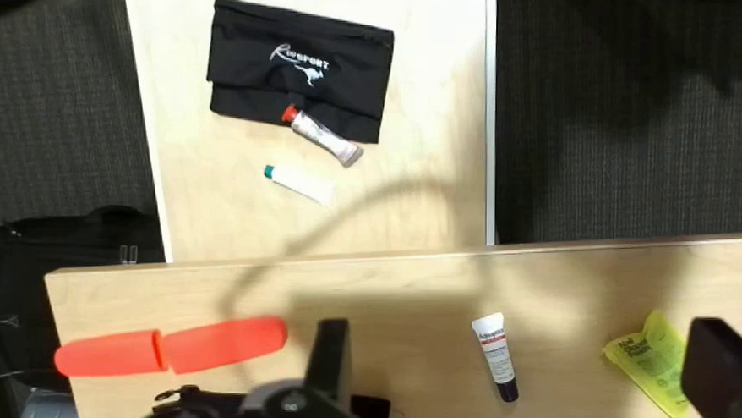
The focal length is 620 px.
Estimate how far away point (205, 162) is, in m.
0.628
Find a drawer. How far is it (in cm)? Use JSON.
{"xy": [444, 77], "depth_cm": 58.7}
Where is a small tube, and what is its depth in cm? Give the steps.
Position in the image: (494, 357)
Endpoints: (486, 316), (504, 402)
Size in pixels = sqrt((504 - 486)^2 + (402 - 316)^2) = 88 px
Actual size ≈ 8.3 cm
Distance = focal length * actual size / size in pixels = 620 * 8.3 / 88 = 58.5 cm
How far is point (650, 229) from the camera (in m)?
1.300
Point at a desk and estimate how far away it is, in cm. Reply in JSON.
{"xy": [587, 281], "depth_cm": 54.9}
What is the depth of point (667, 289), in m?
0.545
